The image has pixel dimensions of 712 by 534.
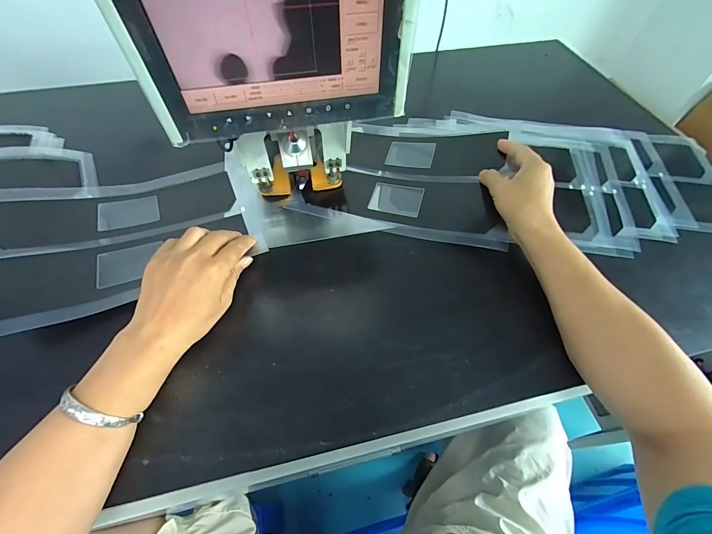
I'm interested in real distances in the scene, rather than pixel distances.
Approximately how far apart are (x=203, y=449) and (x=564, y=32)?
71.95 inches

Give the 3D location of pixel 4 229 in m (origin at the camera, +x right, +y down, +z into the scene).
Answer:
(-0.396, -0.042, 0.369)

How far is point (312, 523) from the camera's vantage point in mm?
892

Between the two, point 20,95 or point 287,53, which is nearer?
point 287,53

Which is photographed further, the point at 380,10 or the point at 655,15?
the point at 655,15

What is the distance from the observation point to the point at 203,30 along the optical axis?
23.7 cm

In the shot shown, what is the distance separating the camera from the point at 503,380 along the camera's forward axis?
31.8 cm

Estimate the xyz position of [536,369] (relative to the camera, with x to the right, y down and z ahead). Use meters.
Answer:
(0.178, 0.101, 0.323)

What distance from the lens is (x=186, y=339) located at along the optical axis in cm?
30.7

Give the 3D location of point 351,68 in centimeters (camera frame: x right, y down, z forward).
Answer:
(-0.4, -16.8, 27.7)

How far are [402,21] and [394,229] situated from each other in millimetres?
220

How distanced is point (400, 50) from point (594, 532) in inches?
33.15

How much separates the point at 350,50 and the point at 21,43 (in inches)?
63.61

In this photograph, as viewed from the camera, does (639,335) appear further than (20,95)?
No

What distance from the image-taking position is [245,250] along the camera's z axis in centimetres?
36.1

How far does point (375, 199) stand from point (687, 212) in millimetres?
426

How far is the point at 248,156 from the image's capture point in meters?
0.390

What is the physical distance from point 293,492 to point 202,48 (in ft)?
3.430

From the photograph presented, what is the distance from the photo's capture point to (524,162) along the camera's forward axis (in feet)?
1.246

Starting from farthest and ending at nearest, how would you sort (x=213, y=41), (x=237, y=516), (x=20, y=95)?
1. (x=20, y=95)
2. (x=237, y=516)
3. (x=213, y=41)

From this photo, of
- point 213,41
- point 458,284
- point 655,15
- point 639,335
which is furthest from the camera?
point 655,15

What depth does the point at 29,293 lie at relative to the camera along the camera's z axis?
33.6 centimetres

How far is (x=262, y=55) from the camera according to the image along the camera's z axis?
0.256 metres
